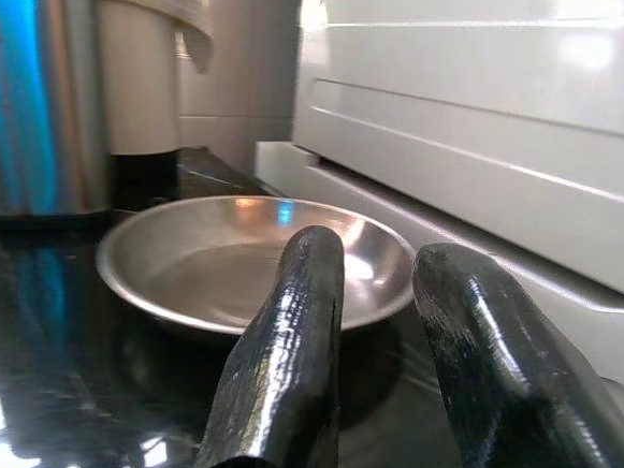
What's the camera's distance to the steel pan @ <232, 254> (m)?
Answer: That's 0.311 meters.
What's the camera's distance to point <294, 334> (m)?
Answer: That's 0.062 meters.
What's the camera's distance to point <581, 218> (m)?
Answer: That's 0.249 meters.
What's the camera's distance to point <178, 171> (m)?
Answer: That's 0.519 meters.
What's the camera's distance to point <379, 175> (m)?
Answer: That's 0.403 meters.
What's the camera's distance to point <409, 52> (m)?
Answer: That's 0.358 meters.
